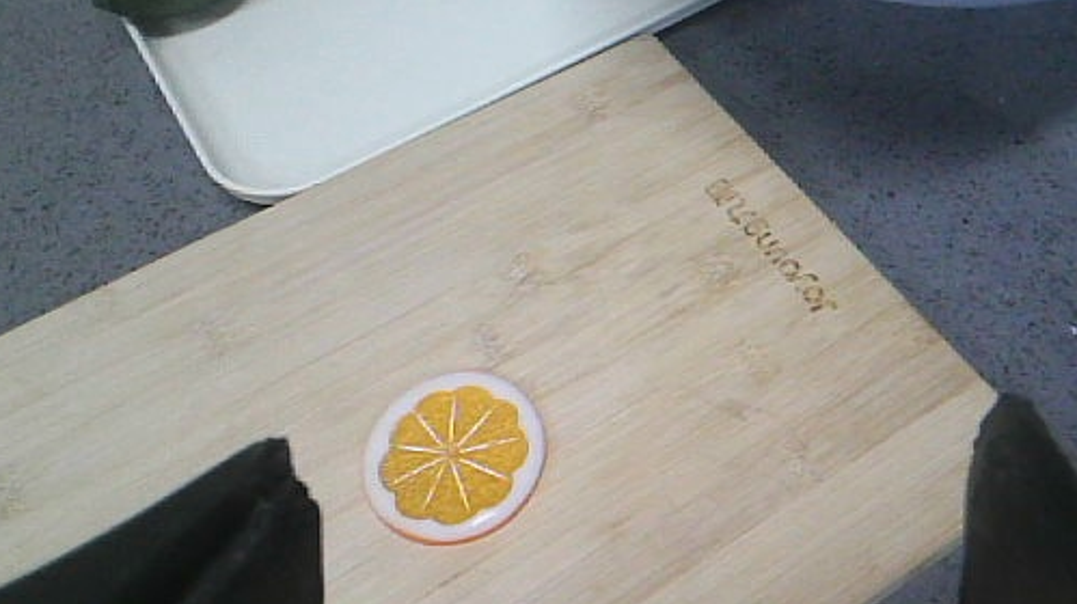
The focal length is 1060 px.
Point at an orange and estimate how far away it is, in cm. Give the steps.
Pixel: (456, 451)
Edge pixels: (367, 457), (542, 457)
Size in the image = 542 − 367 = 175 px
True size ≈ 5.5 cm
Distance = focal length × true size ÷ size in the image = 1060 × 5.5 ÷ 175 = 33.3 cm
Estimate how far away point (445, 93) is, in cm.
44.2
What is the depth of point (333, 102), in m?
0.441
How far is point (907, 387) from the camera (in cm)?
34.4
